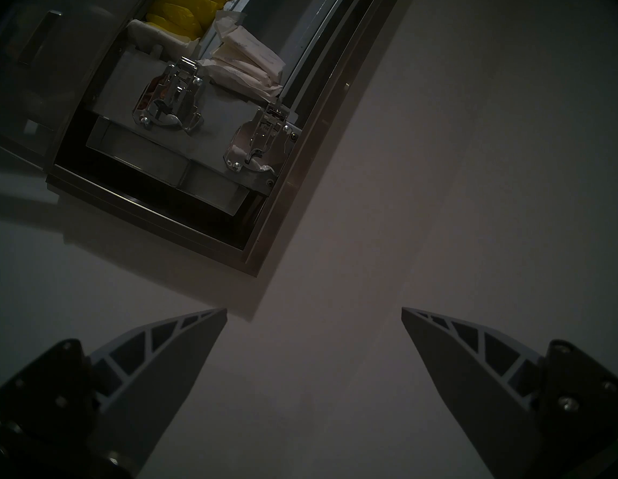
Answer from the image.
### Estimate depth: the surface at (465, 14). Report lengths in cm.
41.2 centimetres

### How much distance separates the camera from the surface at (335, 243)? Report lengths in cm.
42.6 centimetres

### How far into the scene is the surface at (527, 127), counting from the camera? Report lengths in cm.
43.6 centimetres

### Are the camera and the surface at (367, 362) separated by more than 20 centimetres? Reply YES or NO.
YES

